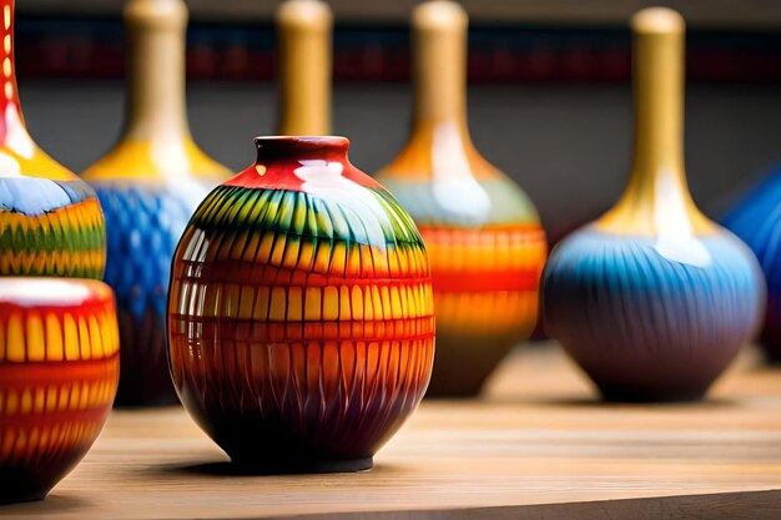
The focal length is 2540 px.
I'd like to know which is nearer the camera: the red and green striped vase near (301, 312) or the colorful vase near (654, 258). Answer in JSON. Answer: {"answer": "red and green striped vase"}
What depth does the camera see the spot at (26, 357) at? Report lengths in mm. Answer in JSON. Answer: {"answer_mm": 1361}
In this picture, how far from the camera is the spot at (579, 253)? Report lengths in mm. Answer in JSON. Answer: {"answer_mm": 1807}
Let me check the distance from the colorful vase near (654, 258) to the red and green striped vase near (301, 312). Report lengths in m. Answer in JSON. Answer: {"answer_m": 0.406}
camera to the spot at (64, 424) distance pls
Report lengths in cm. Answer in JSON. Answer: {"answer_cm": 137.3}
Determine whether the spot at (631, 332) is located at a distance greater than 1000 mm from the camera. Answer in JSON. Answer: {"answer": true}
